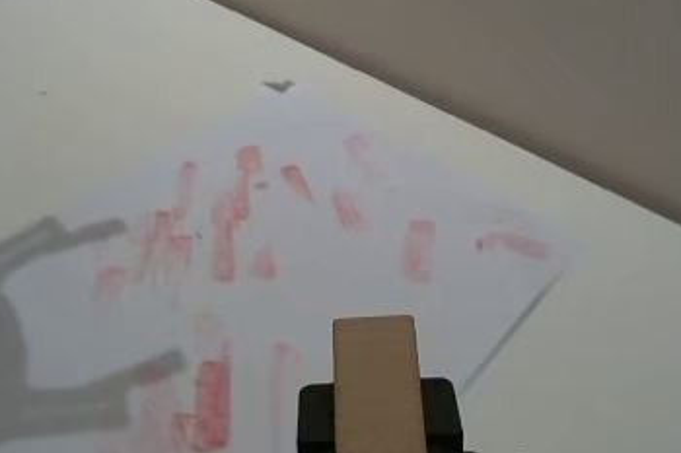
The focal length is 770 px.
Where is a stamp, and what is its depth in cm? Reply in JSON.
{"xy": [376, 426], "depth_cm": 14.8}
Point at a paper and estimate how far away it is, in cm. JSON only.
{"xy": [483, 296], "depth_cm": 35.5}
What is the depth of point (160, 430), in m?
0.30
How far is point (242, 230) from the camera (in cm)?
37.6
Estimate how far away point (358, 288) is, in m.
0.35
